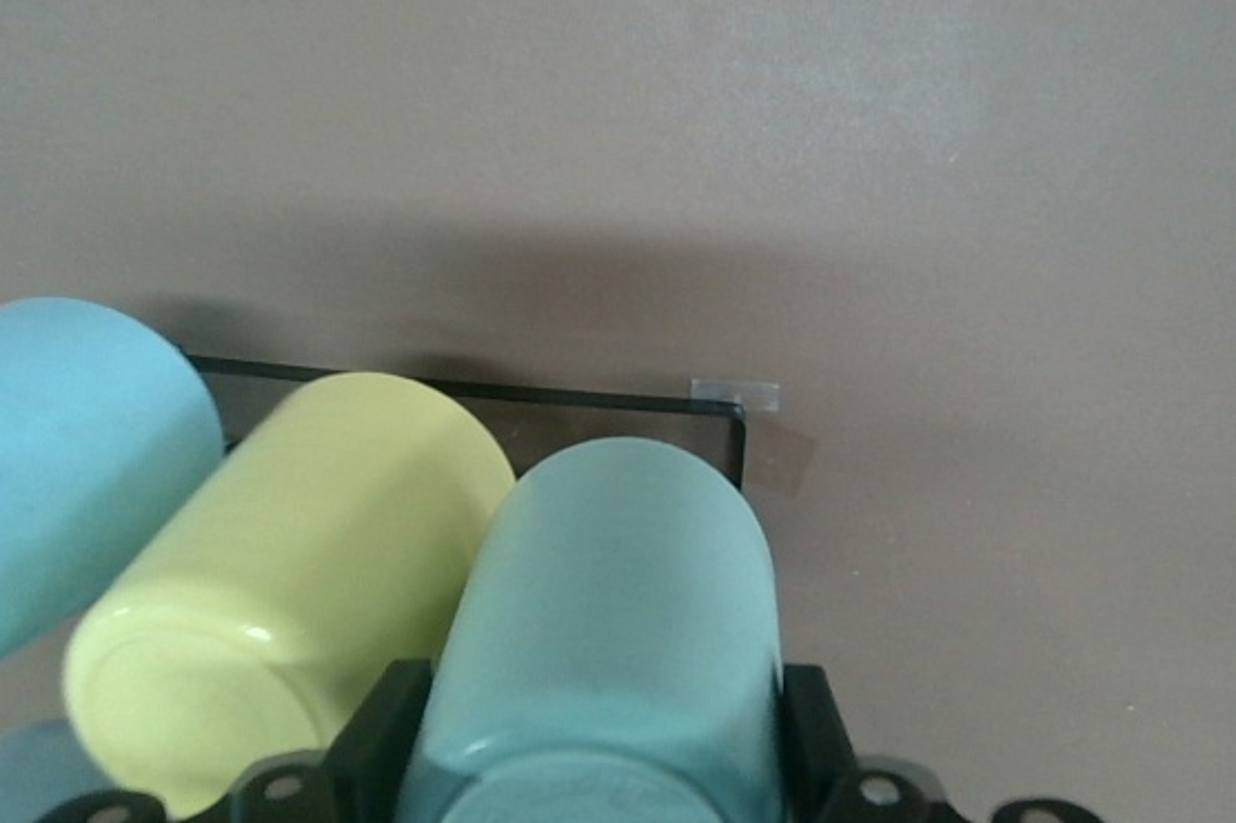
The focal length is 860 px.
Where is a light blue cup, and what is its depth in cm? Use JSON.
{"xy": [598, 777], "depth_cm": 11.6}
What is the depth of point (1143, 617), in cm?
31.7
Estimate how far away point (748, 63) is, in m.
0.272
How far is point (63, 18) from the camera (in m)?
0.276
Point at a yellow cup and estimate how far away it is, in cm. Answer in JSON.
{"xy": [311, 566], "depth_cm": 15.8}
